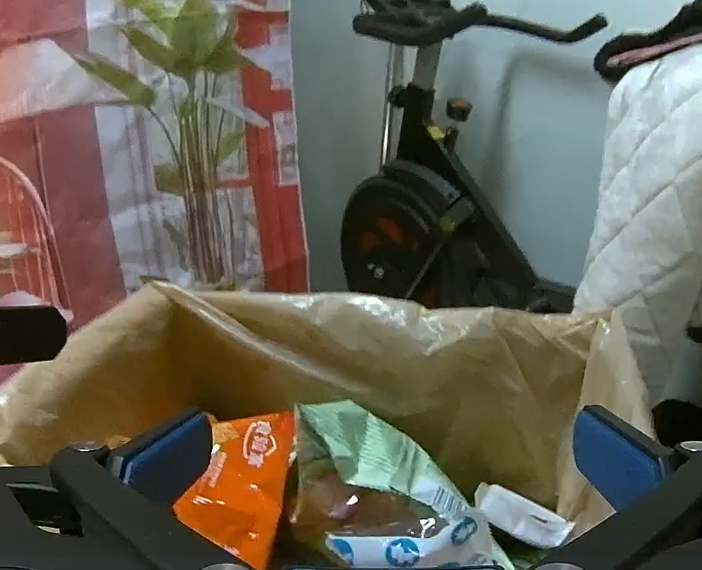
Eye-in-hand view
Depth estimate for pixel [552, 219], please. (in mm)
Roughly 1286 mm
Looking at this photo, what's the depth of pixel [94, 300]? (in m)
Roughly 0.955 m
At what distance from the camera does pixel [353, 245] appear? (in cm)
Roughly 147.1 cm
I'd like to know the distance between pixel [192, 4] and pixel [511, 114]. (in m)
Roughly 0.801 m
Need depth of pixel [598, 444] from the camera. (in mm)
Roughly 108 mm
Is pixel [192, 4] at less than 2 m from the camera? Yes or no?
Yes
